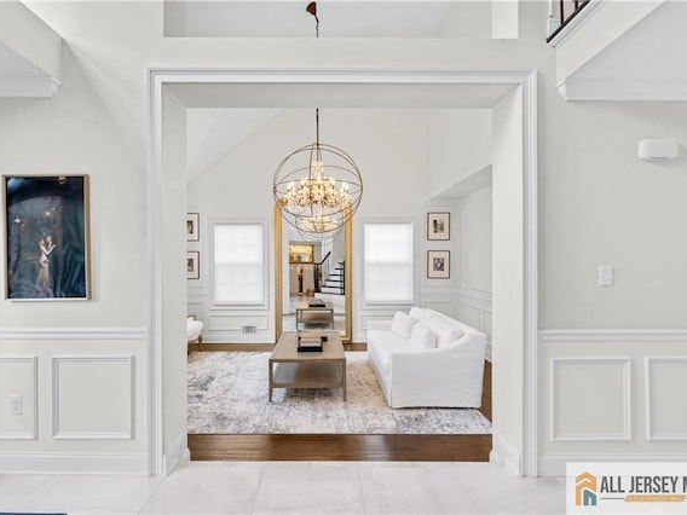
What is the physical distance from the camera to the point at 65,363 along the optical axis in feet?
8.41

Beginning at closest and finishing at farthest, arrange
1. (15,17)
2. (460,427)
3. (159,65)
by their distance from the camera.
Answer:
(15,17) → (159,65) → (460,427)

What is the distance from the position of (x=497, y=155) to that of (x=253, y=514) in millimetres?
2620

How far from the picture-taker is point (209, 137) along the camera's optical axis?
5.86 metres

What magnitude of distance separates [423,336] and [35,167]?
11.0 ft

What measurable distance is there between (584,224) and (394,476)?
1.90 metres

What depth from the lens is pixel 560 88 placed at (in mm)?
2588

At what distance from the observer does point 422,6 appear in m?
4.55

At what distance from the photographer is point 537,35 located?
261 cm

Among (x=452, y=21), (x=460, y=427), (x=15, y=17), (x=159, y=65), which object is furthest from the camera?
(x=452, y=21)

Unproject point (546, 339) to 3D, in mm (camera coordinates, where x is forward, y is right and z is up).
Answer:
(2608, 1203, -485)

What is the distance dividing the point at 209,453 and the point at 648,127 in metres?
3.50

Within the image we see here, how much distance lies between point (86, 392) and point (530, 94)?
3176mm

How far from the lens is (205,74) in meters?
2.53

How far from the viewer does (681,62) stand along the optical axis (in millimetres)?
2368

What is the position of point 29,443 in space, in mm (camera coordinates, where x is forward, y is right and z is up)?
(2560, -1882, -1112)

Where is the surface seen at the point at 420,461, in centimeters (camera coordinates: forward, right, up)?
(290, 51, -135)

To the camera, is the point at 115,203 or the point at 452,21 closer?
the point at 115,203

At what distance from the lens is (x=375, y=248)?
7.06m

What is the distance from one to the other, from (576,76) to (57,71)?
9.91 ft

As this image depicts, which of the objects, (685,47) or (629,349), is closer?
(685,47)

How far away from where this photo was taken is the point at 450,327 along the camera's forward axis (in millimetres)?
4251
